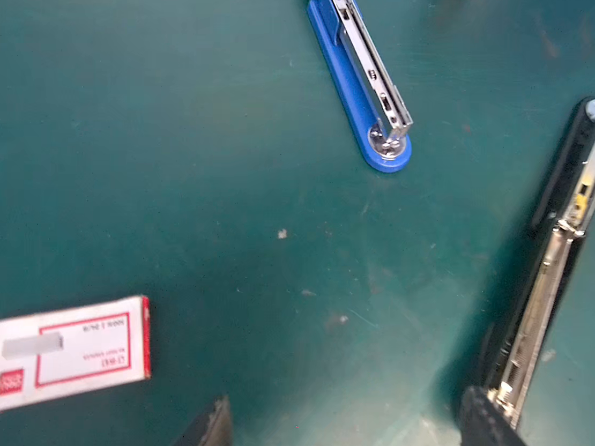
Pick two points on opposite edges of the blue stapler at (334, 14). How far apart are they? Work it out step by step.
Physical size ≈ 3.7 cm
Edge pixels: (312, 24), (356, 6)
Apparent size = sqrt((356 - 312)^2 + (24 - 6)^2) = 48 px
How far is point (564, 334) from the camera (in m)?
0.240
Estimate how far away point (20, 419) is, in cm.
17.3
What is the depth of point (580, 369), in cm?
23.4
